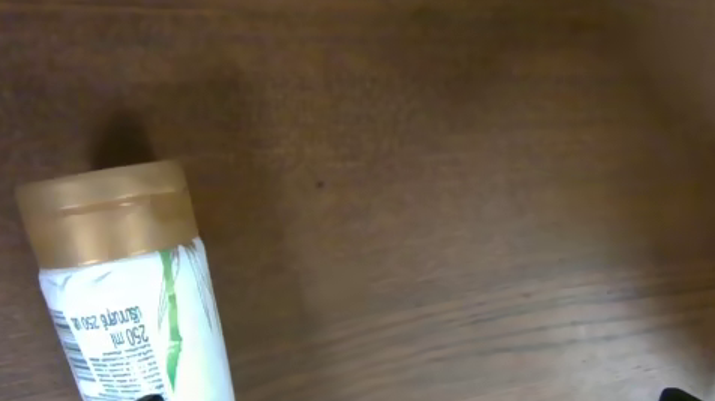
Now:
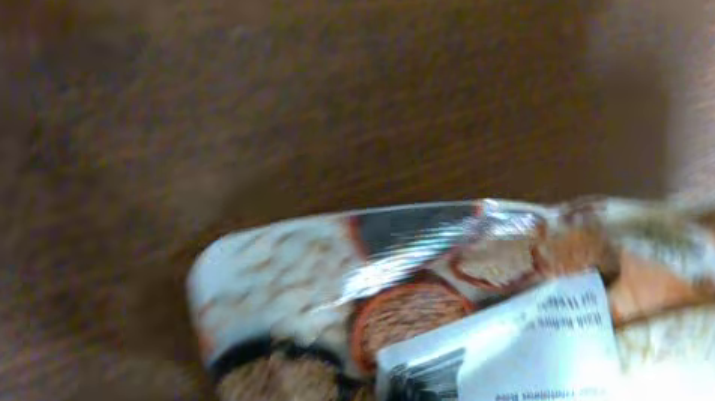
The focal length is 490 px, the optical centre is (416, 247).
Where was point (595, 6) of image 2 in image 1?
[668, 88]
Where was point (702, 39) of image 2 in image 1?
out of view
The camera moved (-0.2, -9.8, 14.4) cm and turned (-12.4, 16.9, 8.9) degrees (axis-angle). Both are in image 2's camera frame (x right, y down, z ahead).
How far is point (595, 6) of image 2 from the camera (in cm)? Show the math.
Match in image 1: (668, 88)
Lens distortion: small
Without the rotation = (668, 88) rotated by (12.4, -16.9, -8.9) degrees = (486, -45)
Disparity in x = 486 - 595 = -109 px
Pixels from centre = 486 - 416 = 70 px
Depth = (focal length * move right - pixels from centre * move ahead) / disparity = (490 * (-0.2) - 70 * 14.4) / (-109) = (-98 - 1008) / (-109) = -1106 / (-109) = 10.1 cm
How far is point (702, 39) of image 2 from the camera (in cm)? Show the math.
Match in image 1: out of view, so can't triangulate
Estimated depth: about 13.7 cm
